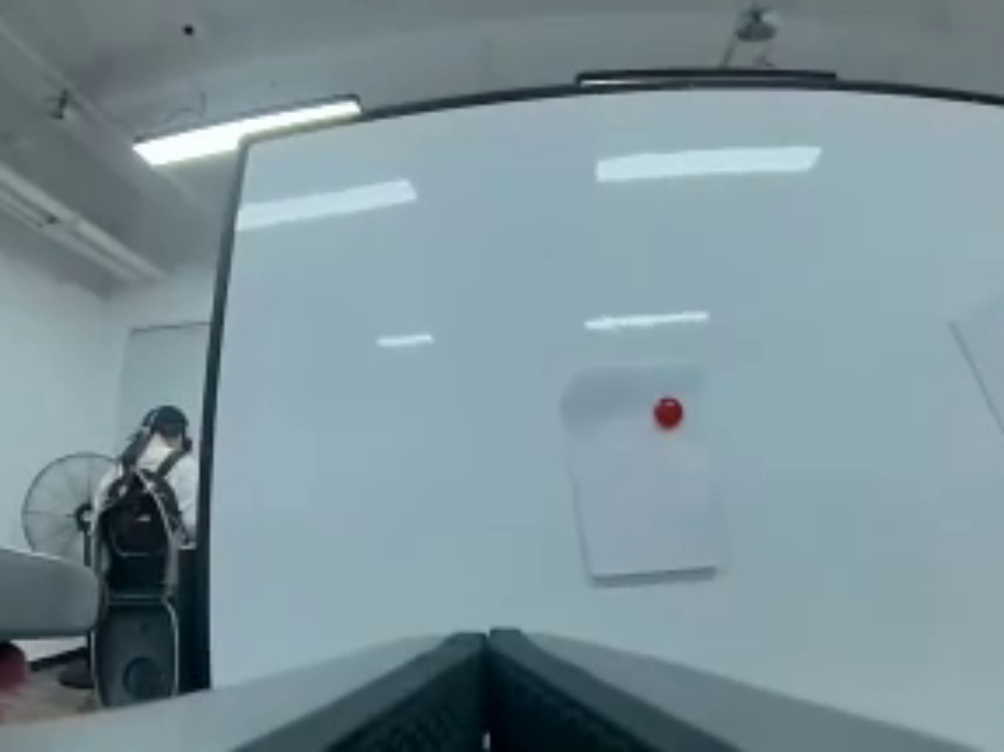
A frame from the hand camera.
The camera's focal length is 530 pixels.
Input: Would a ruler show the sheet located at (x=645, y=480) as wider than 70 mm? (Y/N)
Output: Y
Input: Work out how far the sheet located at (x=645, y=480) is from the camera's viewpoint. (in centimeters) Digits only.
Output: 50.2
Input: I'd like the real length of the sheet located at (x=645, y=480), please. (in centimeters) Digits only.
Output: 20.9
